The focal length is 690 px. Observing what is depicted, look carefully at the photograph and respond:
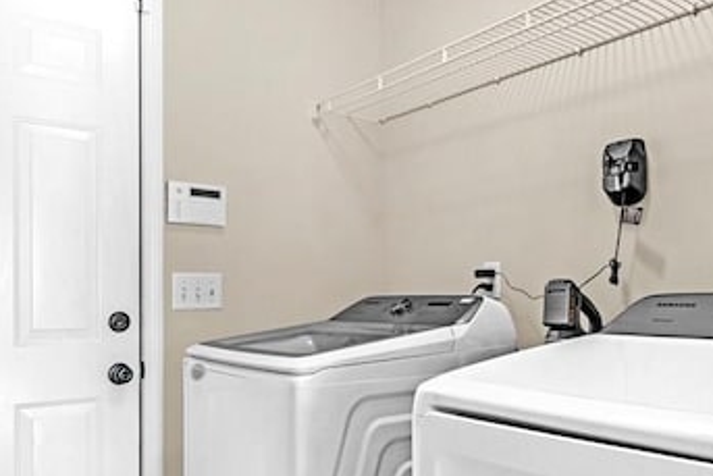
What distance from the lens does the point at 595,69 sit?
1.94m

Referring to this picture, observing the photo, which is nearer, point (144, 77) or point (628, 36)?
point (628, 36)

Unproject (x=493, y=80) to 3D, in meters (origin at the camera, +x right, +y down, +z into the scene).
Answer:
(0.45, -0.51, 2.27)

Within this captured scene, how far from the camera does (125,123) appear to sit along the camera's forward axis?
226 centimetres

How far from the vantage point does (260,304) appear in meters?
2.46

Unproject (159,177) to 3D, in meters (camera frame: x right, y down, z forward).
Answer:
(-0.62, -0.18, 2.28)

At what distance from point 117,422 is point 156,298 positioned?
0.41m

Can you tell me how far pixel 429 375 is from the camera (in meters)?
1.71

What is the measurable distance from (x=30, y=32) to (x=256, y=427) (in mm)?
1357

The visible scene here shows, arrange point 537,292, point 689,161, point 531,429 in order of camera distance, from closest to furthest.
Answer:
point 531,429
point 689,161
point 537,292

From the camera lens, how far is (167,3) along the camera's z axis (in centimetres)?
237

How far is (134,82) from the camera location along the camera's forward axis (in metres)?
2.29

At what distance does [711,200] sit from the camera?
63.7 inches

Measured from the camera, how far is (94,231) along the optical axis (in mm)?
2188

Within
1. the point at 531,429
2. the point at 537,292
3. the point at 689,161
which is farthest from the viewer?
the point at 537,292

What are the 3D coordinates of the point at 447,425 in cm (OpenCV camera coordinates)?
(16, 32, 114)

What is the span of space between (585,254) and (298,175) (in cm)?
113

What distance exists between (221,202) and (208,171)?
110 mm

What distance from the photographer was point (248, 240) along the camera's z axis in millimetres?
2454

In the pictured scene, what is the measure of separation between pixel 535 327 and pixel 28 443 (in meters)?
1.54

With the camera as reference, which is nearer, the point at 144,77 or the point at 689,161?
the point at 689,161

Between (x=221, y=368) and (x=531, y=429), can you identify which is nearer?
(x=531, y=429)

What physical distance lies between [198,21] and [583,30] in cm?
126
